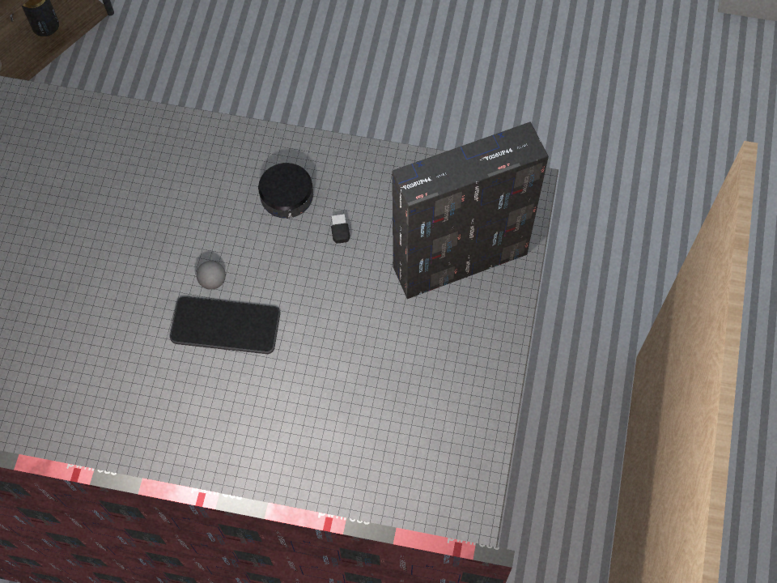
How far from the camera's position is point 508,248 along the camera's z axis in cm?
187.4

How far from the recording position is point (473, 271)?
190.4 centimetres

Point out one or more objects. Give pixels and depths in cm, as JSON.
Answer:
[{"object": "ball", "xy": [210, 274], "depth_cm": 187.1}, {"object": "plug", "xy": [340, 229], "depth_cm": 193.1}]

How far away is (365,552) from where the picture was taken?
5.024 ft

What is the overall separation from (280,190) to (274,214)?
39 millimetres

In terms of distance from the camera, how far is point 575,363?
265.6 centimetres

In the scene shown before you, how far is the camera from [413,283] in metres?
1.854

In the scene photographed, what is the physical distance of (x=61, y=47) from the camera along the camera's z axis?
2.972 m

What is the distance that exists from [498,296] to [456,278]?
6.9cm

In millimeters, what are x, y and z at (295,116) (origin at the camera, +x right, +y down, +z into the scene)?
(-218, -412, 2909)

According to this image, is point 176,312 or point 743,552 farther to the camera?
point 743,552

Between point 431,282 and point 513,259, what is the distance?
0.461 feet

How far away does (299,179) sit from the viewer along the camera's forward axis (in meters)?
1.945

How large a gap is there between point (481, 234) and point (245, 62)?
4.448 ft

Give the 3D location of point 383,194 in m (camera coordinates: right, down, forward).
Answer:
(-0.008, -0.154, 1.972)

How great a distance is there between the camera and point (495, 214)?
174.8 centimetres

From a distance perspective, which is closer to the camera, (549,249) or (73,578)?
(73,578)

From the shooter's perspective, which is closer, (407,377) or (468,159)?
(468,159)
